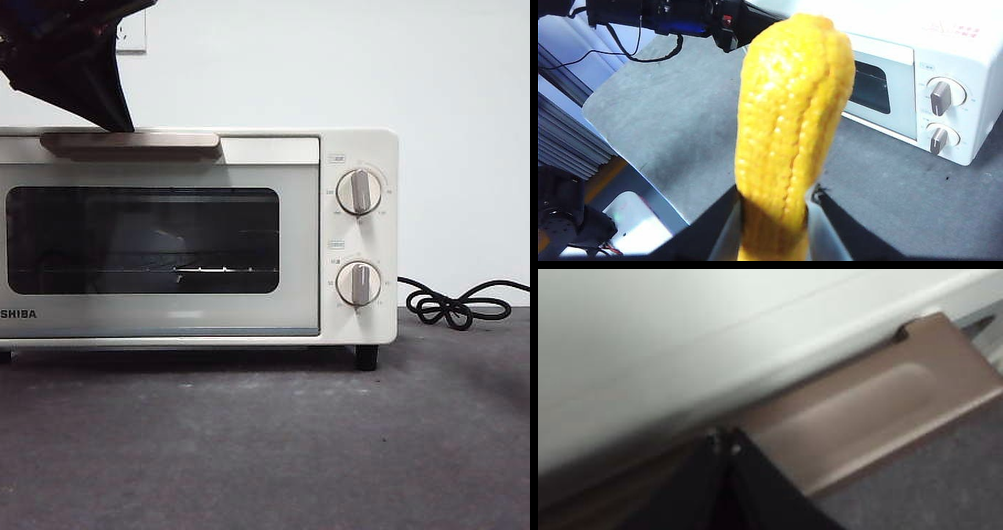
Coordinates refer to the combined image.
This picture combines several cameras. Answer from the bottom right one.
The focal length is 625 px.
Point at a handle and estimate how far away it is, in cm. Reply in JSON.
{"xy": [882, 407], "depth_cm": 15.2}
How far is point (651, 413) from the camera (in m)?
0.134
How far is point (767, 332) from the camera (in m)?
0.145
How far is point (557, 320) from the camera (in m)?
0.142
